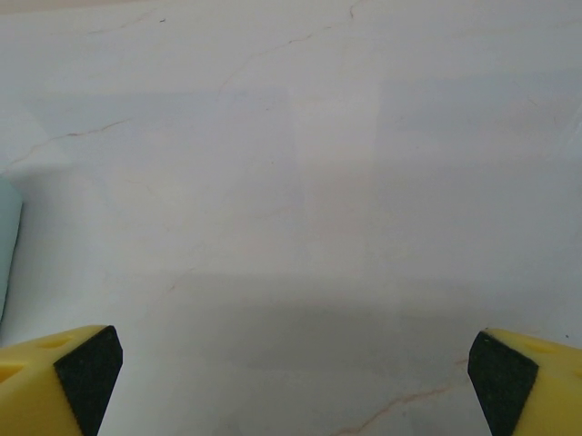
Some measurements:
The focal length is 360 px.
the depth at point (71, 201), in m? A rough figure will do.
~0.22 metres.
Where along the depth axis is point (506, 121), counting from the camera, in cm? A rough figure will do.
~21 centimetres.
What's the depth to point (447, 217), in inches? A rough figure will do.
~7 inches.
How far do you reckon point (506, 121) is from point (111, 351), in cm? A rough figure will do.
~23 centimetres.
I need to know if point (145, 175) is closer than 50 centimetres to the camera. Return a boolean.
True
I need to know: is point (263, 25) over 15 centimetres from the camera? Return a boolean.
True
